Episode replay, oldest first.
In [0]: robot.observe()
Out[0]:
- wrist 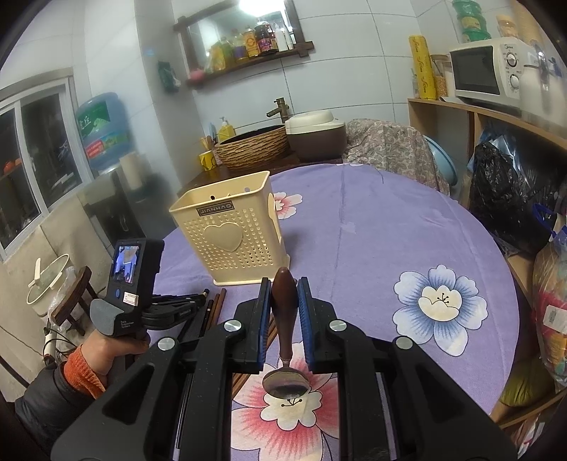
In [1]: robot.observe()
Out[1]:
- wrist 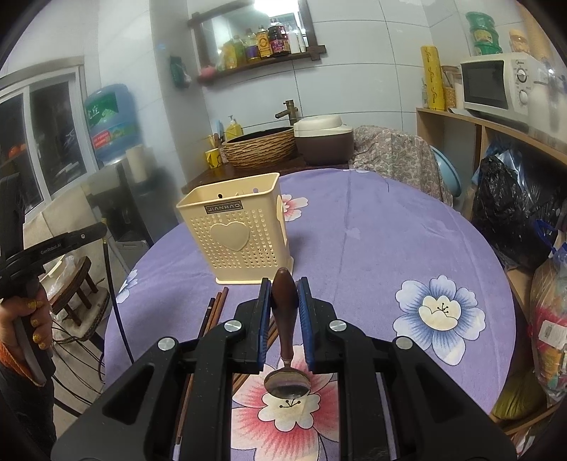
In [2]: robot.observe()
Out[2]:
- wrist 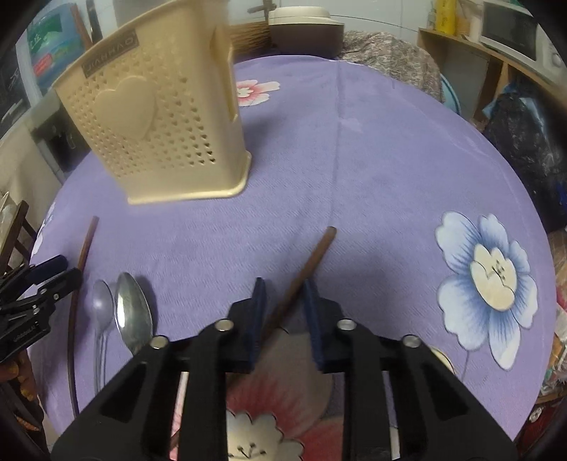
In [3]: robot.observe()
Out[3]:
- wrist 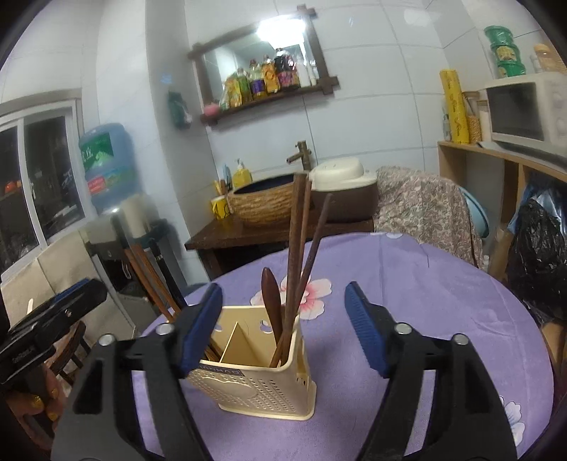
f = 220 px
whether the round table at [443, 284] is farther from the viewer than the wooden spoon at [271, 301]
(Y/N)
Y
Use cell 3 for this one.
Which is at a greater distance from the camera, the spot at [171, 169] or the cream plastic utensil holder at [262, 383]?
spot at [171, 169]
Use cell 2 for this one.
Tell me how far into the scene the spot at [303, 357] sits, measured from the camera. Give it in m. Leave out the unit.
0.105
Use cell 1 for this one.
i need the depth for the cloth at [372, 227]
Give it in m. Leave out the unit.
0.401
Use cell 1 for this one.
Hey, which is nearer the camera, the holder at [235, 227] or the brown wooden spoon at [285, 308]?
brown wooden spoon
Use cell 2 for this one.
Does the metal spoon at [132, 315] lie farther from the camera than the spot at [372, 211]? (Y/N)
N
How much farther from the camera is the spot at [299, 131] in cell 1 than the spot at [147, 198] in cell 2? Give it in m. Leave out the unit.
0.584
